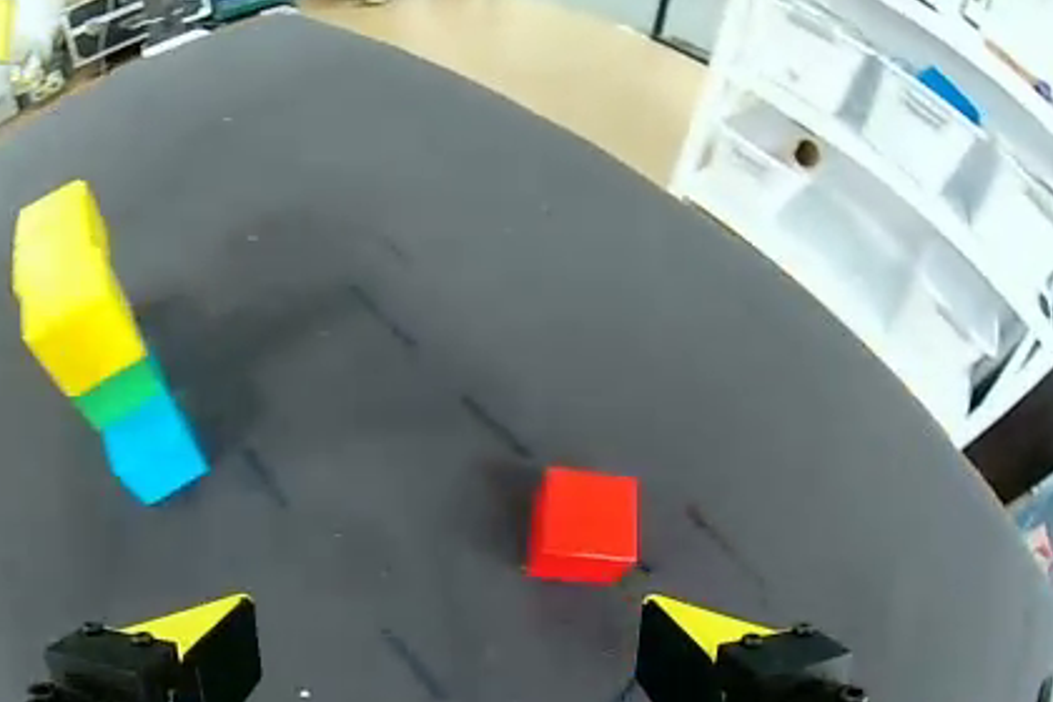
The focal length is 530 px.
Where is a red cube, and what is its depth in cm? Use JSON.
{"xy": [585, 527], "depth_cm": 16.1}
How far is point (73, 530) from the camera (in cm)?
17.5
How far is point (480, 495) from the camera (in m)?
0.196
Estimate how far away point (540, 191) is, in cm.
30.1
